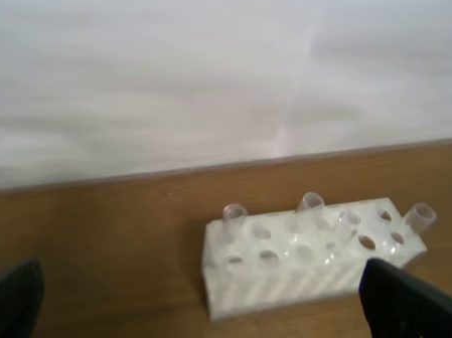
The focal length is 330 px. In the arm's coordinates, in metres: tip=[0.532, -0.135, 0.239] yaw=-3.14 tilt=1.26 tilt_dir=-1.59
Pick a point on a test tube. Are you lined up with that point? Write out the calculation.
Test tube: pixel (420, 217)
Where the gripper would land if lowered vertically: below the picture
Gap right in the picture ≈ 0.280 m
Gap up in the picture ≈ 0.214 m
Picture right, in the arm's axes = (cos(yaw), sin(yaw)) = (cos(-3.14), sin(-3.14)) = (-1.000, -0.002)
Picture up, in the arm's axes = (-sin(yaw), cos(yaw)) = (0.002, -1.000)
Move = gap right * picture right + gap up * picture up = 0.280 * (-1.000, -0.002) + 0.214 * (0.002, -1.000) = (-0.280, -0.215) m
Goal = tip + move = (0.532, -0.135) + (-0.280, -0.215) = (0.252, -0.350) m
Distance to move = sqrt((-0.280)^2 + (-0.215)^2) = 0.353 m
Lined up (within 0.02 m)? 0.353 >= 0.02, so no
